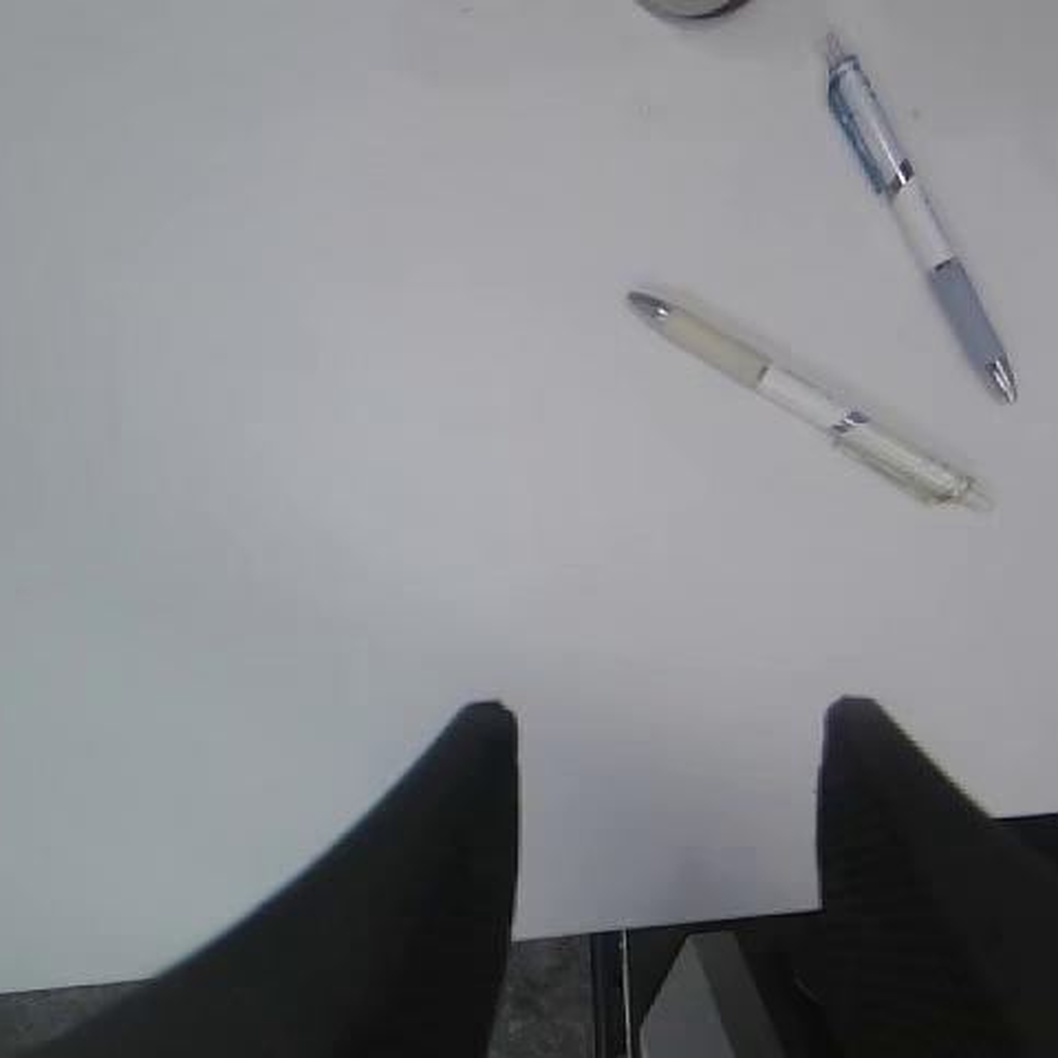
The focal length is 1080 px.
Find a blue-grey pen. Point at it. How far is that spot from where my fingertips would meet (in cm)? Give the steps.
Where the fingertips would meet: at (671, 779), depth ≈ 12.0 cm
Blue-grey pen: at (854, 100), depth ≈ 38.9 cm
Ahead = object depth - fingertip depth = 38.9 - 12.0 = 26.9 cm
Right of the fingertips ≈ 7.0 cm
Down from the fingertips ≈ -17.2 cm
Distance = sqrt(ahead^2 + right^2 + down^2) = sqrt(26.9^2 + 7.0^2 + (-17.2)^2) = 32.7 cm
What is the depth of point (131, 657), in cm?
35.6
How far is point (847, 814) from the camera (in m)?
0.106
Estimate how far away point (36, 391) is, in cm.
36.2
